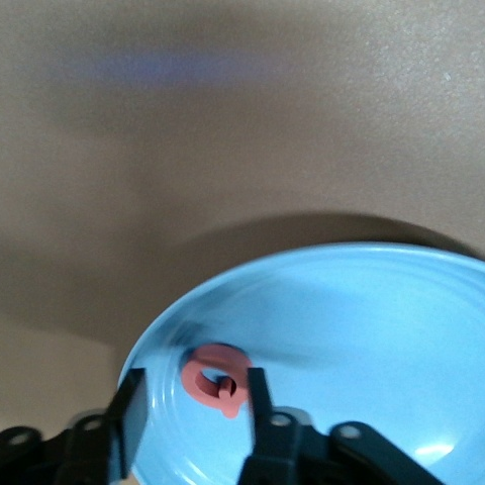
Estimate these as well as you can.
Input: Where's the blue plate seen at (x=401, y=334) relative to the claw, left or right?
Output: It's right for the blue plate seen at (x=401, y=334).
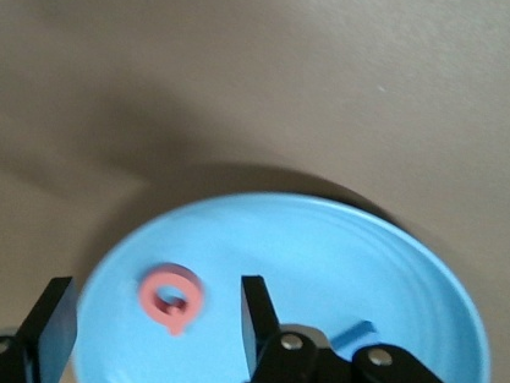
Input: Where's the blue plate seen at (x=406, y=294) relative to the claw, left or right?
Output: It's right for the blue plate seen at (x=406, y=294).
